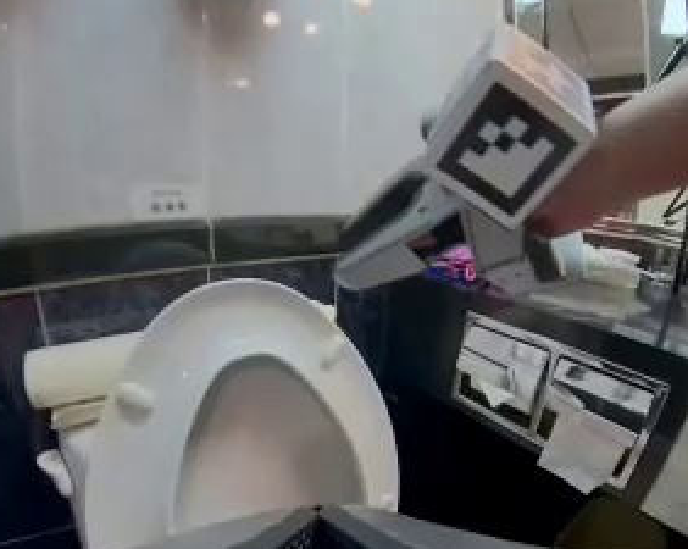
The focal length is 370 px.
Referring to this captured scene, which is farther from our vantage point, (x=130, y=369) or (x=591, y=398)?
(x=591, y=398)

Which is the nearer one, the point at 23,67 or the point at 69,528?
the point at 23,67

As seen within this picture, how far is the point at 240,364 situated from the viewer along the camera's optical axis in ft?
1.10

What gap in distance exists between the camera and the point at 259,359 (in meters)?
0.34

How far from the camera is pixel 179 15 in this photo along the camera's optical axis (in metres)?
0.41

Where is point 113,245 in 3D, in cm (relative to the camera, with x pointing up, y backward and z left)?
(4.4, -42.0, 29.1)

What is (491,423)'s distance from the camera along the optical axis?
0.56 metres

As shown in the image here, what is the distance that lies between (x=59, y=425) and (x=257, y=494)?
0.774ft

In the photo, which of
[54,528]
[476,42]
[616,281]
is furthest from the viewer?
[476,42]

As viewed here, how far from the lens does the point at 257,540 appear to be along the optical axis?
76mm

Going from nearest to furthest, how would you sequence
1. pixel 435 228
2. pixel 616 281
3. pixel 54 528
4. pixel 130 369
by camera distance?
pixel 435 228, pixel 130 369, pixel 54 528, pixel 616 281

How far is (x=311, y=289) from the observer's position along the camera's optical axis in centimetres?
62.0

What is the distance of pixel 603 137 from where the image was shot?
0.18 metres

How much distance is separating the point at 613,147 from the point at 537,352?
0.38m

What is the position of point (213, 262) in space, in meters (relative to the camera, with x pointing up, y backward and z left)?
(0.020, -0.508, 0.185)

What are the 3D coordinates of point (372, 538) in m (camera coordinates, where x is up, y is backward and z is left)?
(-0.066, -0.079, -0.008)

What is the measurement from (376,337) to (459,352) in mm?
188

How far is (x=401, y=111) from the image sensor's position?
2.179ft

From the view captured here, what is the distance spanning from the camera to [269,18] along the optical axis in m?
0.48

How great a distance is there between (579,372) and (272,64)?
0.60 meters

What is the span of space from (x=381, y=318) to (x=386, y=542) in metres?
0.67

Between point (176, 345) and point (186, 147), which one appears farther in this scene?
point (186, 147)

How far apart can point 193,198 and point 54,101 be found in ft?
0.70
